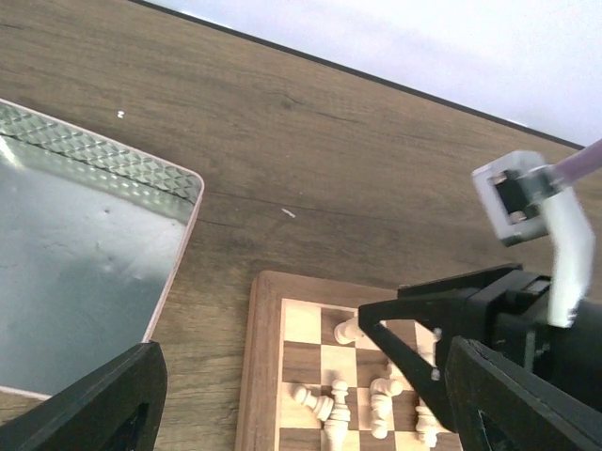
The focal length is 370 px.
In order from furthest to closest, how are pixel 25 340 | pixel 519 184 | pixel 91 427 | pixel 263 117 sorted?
pixel 263 117 → pixel 25 340 → pixel 519 184 → pixel 91 427

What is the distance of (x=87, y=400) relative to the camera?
0.206ft

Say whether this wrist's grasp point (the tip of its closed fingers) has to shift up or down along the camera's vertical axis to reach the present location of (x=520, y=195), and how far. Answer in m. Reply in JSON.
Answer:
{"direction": "up", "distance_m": 0.049}

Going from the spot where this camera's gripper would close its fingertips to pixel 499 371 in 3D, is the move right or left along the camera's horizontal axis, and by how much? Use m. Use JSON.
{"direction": "right", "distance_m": 0.037}

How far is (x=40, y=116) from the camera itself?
265 millimetres

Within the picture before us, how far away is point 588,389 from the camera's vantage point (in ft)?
0.460

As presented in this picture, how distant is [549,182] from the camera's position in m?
0.152

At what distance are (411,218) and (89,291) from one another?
325 millimetres

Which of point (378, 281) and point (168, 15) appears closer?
point (378, 281)

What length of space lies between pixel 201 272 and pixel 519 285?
0.751 feet

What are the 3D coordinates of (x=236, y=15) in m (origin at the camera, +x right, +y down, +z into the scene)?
(-0.087, -0.272, 0.465)

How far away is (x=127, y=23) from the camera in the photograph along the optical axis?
39.7cm

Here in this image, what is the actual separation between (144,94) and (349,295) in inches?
10.98

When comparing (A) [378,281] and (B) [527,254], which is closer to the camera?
(A) [378,281]

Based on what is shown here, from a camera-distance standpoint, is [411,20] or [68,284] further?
[411,20]

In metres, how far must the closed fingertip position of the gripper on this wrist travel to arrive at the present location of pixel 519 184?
0.125

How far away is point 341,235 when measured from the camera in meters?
0.376

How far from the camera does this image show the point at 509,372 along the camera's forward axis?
7.1 centimetres

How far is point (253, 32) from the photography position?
486 millimetres

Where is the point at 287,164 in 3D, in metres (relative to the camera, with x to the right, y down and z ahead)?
(-0.018, -0.067, 0.390)

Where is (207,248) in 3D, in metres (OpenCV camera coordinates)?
(-0.084, 0.017, 0.317)

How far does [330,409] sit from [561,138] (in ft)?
2.289

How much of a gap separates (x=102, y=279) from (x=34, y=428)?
0.245 meters

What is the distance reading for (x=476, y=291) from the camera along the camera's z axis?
6.71 inches

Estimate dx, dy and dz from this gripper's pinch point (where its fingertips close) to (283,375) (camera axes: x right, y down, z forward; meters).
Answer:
(-0.016, 0.072, 0.173)

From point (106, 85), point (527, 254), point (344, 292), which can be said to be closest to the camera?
point (344, 292)

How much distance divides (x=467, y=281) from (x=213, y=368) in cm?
19.0
